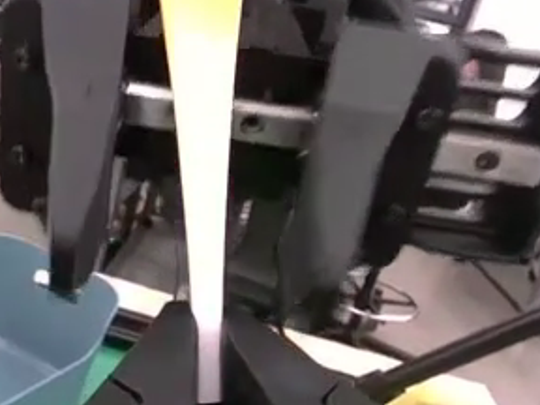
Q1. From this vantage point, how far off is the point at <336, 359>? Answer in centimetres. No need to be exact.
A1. Around 79 centimetres.

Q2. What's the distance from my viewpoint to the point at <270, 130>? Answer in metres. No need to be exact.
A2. It's roughly 0.16 metres from the lens.

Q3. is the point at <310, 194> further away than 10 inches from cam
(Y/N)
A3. N.

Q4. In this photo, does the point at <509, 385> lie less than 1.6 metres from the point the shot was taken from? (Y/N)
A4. N.

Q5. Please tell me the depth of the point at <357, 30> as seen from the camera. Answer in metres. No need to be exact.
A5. It's 0.15 metres away.

